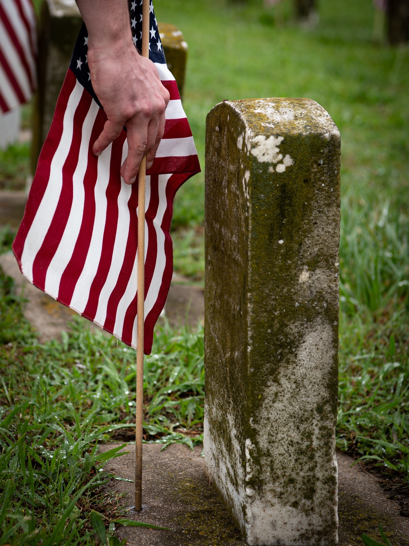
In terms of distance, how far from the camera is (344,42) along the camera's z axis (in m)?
12.3

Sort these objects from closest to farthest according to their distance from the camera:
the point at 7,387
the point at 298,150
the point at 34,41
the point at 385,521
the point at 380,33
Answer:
1. the point at 298,150
2. the point at 385,521
3. the point at 7,387
4. the point at 34,41
5. the point at 380,33

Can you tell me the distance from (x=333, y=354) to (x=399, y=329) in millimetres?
1547

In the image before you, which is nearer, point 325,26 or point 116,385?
point 116,385

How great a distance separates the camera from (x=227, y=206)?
4.78ft

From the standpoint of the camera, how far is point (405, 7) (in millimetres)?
11414

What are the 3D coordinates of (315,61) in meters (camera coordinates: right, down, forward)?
(2.11, -4.01, 9.62)

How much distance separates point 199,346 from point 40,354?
2.52ft

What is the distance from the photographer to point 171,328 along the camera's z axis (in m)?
2.76

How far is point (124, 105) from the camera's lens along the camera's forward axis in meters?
1.47

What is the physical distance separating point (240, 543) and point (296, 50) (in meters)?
10.9

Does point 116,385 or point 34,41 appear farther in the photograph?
point 34,41

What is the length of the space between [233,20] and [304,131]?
1416 centimetres

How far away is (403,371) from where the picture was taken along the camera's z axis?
2422mm

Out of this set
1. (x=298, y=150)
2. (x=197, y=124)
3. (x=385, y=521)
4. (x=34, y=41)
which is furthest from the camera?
(x=197, y=124)

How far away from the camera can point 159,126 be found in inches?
62.2

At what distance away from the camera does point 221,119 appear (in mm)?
1482

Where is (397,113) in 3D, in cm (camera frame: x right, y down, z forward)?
(261, -216, 687)

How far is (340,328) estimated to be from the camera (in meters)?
2.75

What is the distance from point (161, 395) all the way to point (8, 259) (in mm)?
1568

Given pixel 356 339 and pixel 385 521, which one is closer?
pixel 385 521

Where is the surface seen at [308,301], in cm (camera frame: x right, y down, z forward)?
(27, 7, 134)

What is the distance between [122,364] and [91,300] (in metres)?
0.79
